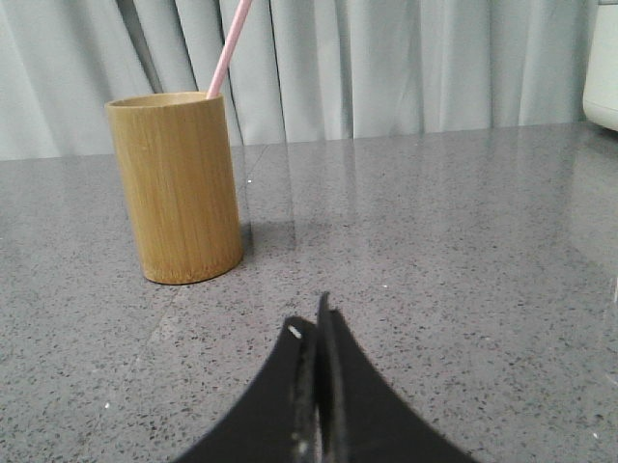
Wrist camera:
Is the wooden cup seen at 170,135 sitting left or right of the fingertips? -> The wooden cup seen at 170,135? left.
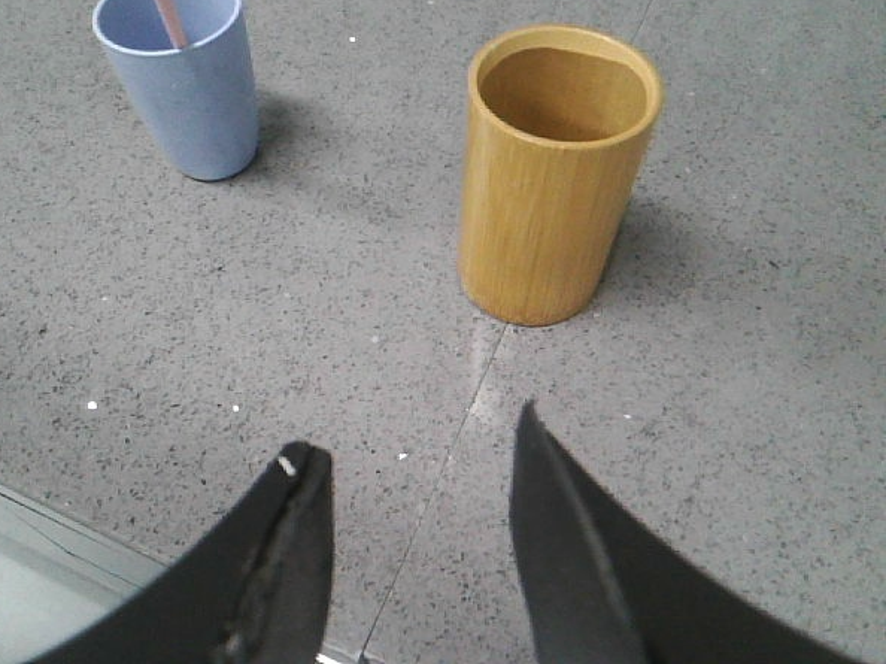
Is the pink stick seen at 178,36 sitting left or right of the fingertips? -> The pink stick seen at 178,36? left.
